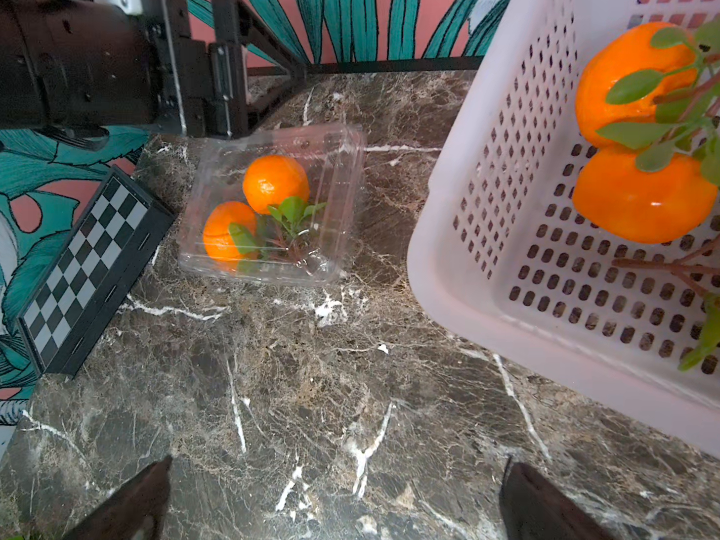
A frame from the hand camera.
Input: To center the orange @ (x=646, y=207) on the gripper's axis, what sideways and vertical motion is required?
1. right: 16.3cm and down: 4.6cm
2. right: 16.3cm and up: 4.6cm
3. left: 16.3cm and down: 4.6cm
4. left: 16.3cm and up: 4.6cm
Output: 2
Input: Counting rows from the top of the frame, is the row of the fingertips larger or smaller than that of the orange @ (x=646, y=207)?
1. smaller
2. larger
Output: 2
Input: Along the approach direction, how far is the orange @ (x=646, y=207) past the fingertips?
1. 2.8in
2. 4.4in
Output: 2
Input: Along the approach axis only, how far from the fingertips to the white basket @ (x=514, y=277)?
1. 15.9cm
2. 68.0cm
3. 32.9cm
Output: 1
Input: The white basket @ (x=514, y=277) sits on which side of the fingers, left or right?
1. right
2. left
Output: 1
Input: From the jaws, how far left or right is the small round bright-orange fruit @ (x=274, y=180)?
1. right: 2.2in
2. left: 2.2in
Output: 2
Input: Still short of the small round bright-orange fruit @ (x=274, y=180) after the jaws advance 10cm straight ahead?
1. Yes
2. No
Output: 1
